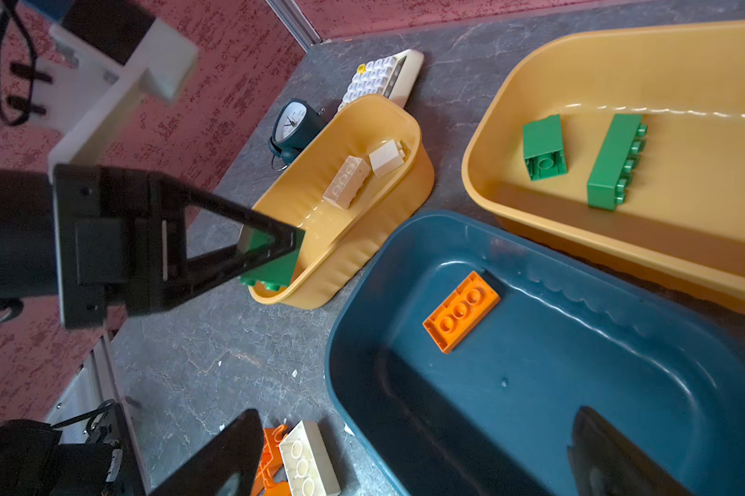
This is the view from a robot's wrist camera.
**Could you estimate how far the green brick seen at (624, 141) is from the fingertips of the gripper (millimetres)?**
The straight-line distance between the gripper tips and the green brick seen at (624, 141) is 250 millimetres.

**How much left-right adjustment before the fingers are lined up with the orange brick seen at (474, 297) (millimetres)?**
Lining my fingers up with the orange brick seen at (474, 297) takes a sideways move of 53 millimetres to the right.

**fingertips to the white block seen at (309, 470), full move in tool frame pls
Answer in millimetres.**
Using the gripper's own axes, the move from the fingertips to the white block seen at (309, 470) is 89 millimetres to the left, 190 millimetres down and 100 millimetres forward.

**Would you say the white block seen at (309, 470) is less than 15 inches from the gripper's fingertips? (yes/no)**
Yes

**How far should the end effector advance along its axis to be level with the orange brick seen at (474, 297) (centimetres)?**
The orange brick seen at (474, 297) lies ahead of the gripper tips, along the gripper axis, by 16.4 centimetres.

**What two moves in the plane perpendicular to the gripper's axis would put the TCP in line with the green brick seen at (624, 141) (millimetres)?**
The sideways and vertical offset from the gripper's axis to the green brick seen at (624, 141) is 159 millimetres to the right and 52 millimetres up.

